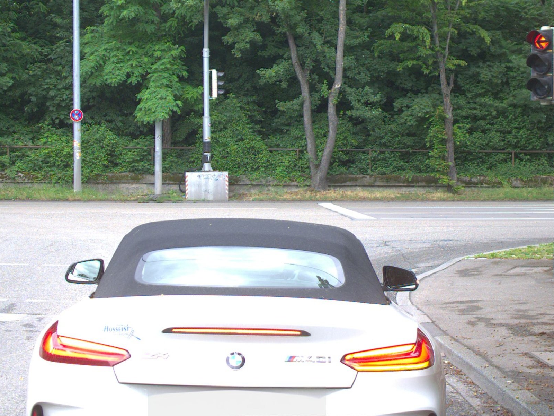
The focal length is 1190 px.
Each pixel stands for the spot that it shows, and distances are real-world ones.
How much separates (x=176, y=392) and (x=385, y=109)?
37735 mm

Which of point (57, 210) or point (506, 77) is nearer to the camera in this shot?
point (57, 210)

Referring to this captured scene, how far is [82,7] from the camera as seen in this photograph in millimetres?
44194

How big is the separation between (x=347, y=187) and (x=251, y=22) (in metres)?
6.48

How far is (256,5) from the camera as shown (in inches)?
1610

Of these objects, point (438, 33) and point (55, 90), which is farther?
point (55, 90)

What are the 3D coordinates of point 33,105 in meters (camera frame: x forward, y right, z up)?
(44.84, -9.21, 3.84)

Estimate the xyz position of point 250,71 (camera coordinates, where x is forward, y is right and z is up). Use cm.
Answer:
(4356, -96, 497)

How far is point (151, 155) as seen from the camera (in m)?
41.1

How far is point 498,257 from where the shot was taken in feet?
60.8

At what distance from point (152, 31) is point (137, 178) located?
5014 mm

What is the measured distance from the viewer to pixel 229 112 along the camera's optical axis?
41.7 m

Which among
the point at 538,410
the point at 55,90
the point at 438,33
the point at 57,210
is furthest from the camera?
the point at 55,90

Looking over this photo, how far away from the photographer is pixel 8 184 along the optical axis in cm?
4035

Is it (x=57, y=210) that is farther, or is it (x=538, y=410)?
(x=57, y=210)

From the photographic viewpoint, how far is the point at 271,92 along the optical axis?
44082mm

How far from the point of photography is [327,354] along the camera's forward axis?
4.70 metres

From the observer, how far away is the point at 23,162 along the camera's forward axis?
41.1 meters

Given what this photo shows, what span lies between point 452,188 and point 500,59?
511 centimetres

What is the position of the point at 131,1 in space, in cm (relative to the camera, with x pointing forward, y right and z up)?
(3950, -487, 683)

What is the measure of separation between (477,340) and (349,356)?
640cm

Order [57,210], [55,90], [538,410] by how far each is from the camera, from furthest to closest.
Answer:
[55,90]
[57,210]
[538,410]

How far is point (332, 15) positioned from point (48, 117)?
38.8ft
